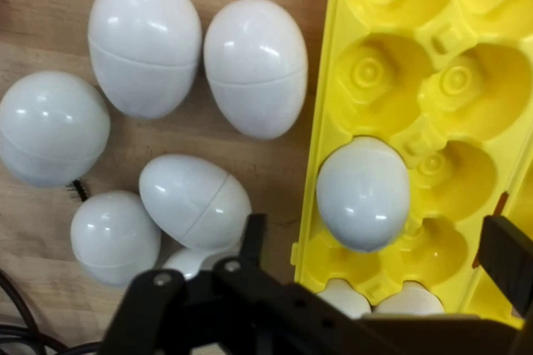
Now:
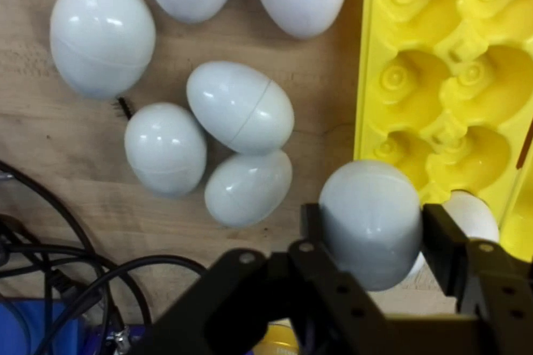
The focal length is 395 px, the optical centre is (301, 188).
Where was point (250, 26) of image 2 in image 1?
[212, 119]
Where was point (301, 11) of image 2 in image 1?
[256, 118]
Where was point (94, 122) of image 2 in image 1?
[48, 202]
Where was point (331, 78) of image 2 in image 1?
[295, 171]
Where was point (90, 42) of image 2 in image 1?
[34, 138]
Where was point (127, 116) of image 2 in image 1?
[81, 199]
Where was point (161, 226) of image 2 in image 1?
[113, 306]
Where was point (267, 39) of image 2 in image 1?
[229, 132]
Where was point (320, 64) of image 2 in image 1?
[283, 158]
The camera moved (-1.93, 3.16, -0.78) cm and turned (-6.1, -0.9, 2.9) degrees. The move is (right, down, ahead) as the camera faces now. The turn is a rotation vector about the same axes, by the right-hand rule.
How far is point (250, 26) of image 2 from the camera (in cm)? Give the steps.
Same point in image 1: (212, 119)
Lens distortion: small
Corrected for the turn = (212, 119) rotated by (6.1, 0.9, -2.9) degrees = (212, 80)
Shift in y = 80 - 26 = 54 px
Pixels from centre = 80 - 188 = -108 px
Depth = (focal length * move down - pixels from centre * move ahead) / shift = (395 * 3.16 - (-108) * (-0.78)) / 54 = (1248.2 - 84.24) / 54 = 1163.96 / 54 = 21.6 cm
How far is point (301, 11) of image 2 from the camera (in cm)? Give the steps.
Same point in image 1: (256, 118)
Lens distortion: small
Corrected for the turn = (256, 118) rotated by (6.1, 0.9, -2.9) degrees = (257, 76)
Shift in y = 76 - 11 = 65 px
Pixels from centre = 76 - 188 = -112 px
Depth = (focal length * move down - pixels from centre * move ahead) / shift = (395 * 3.16 - (-112) * (-0.78)) / 65 = (1248.2 - 87.36) / 65 = 1160.84 / 65 = 17.9 cm
